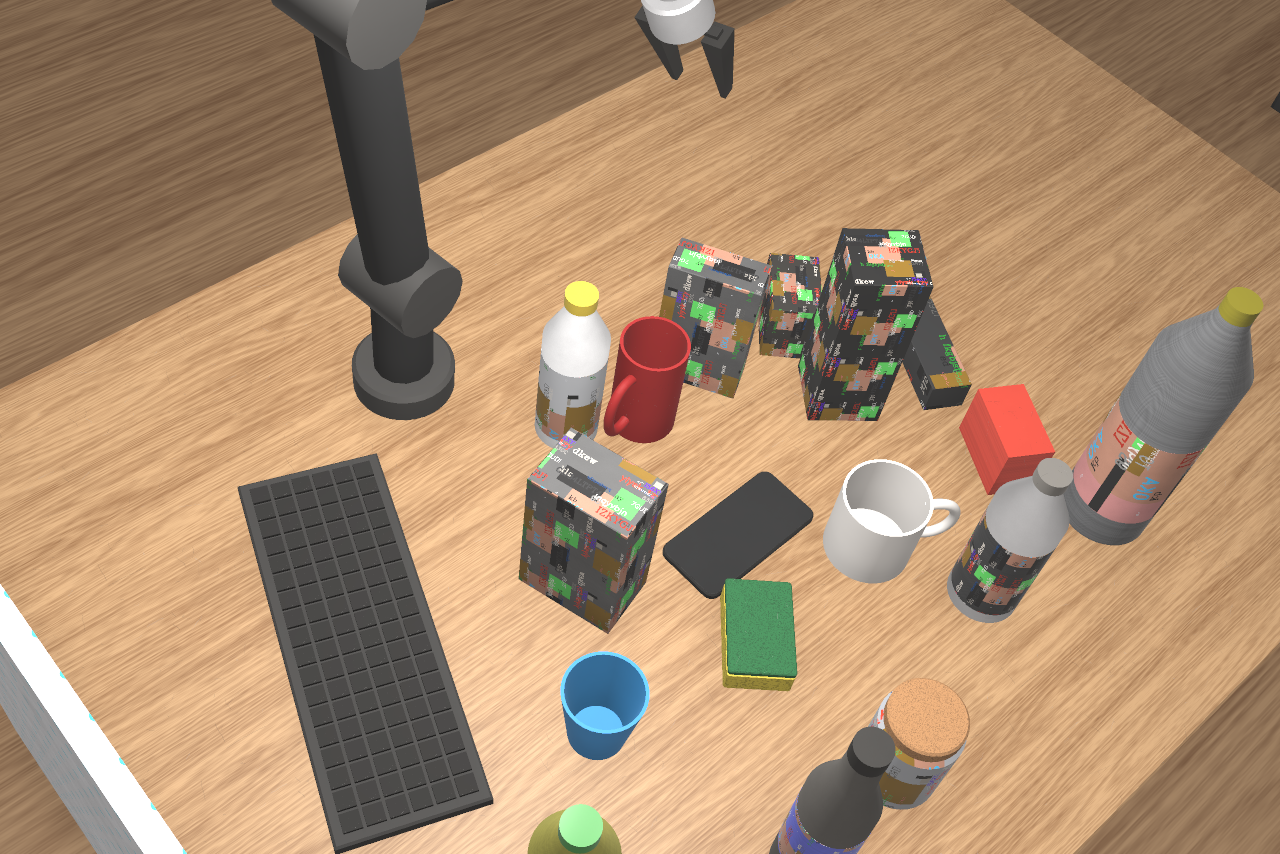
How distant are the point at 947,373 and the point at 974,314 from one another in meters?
0.135

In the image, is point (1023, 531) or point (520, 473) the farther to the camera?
point (520, 473)

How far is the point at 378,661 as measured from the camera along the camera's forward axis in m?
1.194

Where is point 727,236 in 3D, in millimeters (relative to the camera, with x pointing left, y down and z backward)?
(-97, -212, -1564)

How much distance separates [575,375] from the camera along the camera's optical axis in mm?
1272

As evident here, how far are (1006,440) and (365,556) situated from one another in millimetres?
614

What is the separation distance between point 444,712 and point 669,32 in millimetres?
688

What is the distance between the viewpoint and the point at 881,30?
5.959ft

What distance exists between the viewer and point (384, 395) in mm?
1339

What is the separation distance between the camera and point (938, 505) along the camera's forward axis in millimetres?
1289

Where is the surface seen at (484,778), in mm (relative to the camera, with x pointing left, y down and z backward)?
(127, 287, -1147)

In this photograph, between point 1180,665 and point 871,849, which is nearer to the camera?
point 871,849

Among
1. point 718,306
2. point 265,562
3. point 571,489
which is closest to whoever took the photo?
point 571,489

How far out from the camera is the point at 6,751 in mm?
1750

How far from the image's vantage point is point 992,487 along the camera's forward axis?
1.382m

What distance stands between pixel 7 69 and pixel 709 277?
1719 millimetres

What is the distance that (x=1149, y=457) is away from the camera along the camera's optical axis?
126.2cm
